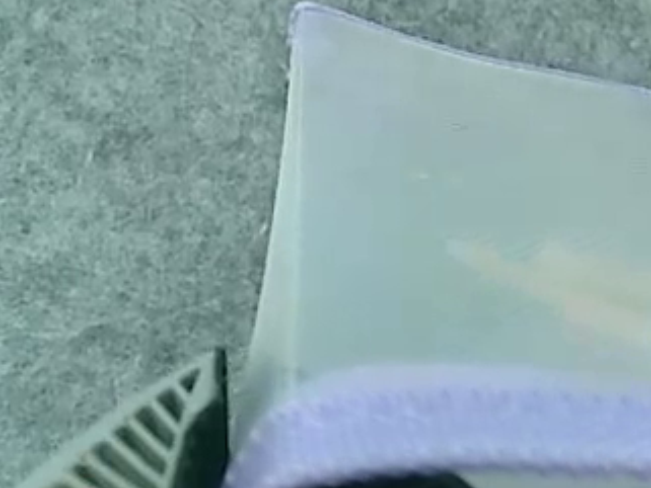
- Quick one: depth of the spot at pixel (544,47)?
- Roughly 0.308 m.
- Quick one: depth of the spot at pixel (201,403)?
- Roughly 0.125 m.
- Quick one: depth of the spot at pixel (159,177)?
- Roughly 0.265 m.
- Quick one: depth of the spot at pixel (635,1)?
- Roughly 0.320 m.
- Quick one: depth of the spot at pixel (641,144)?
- Roughly 0.292 m.
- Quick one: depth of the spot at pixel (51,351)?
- Roughly 0.255 m.
